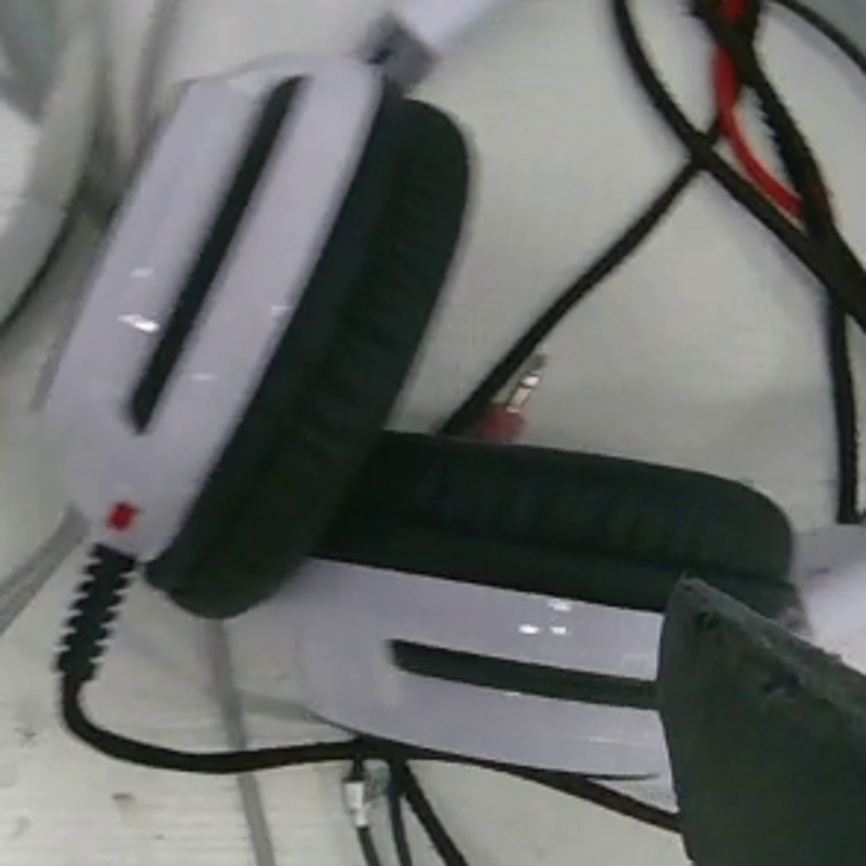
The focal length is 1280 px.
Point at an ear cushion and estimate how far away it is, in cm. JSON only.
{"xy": [313, 419], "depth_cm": 19.1}
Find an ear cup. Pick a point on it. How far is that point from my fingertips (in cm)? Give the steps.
Where the fingertips would meet: pixel (267, 602), depth ~ 14.9 cm
Ear cup: pixel (581, 528), depth ~ 19.7 cm
Forward = object depth - fingertip depth = 19.7 - 14.9 = 4.8 cm
Right of the fingertips ~ 4.7 cm
Down from the fingertips ~ -0.6 cm
Straight-line distance = sqrt(forward**2 + right**2 + down**2) = sqrt(4.8**2 + 4.7**2 + (-0.6)**2) = 6.7 cm
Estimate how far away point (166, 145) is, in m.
0.20
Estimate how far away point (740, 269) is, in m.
0.30
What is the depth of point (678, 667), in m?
0.14
